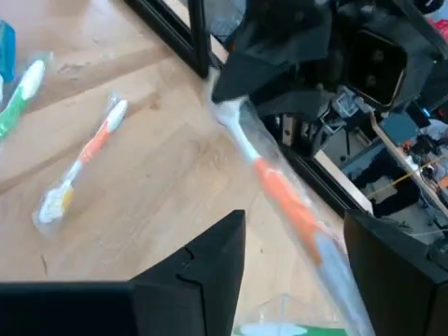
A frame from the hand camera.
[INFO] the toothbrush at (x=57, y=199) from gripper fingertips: 206 millimeters
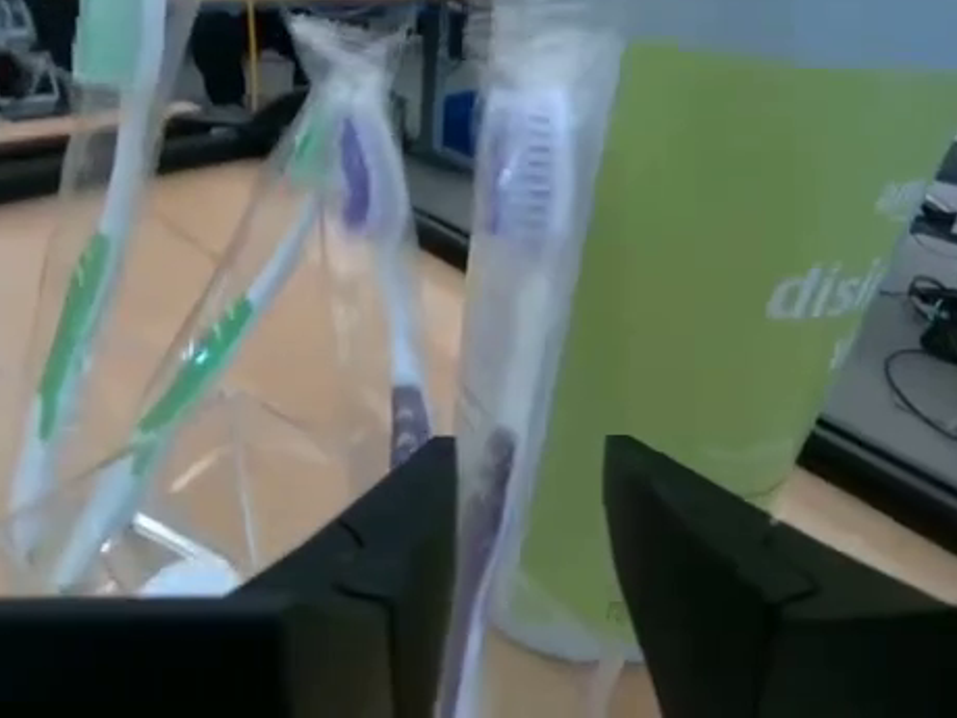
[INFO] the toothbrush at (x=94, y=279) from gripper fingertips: 122 millimeters
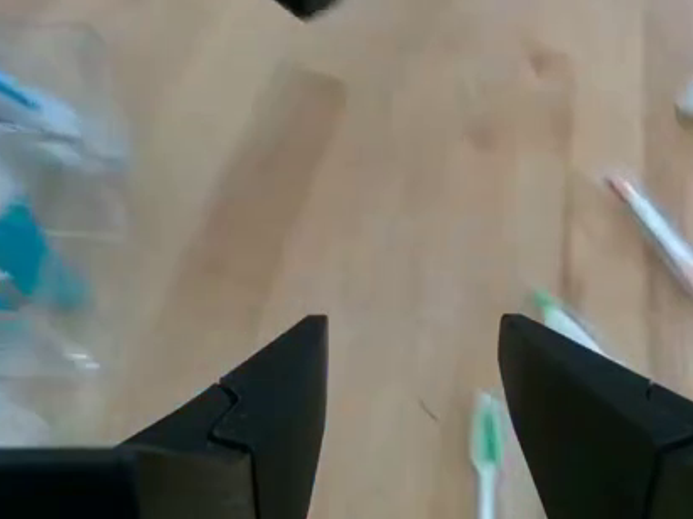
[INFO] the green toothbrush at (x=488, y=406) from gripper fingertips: 157 millimeters
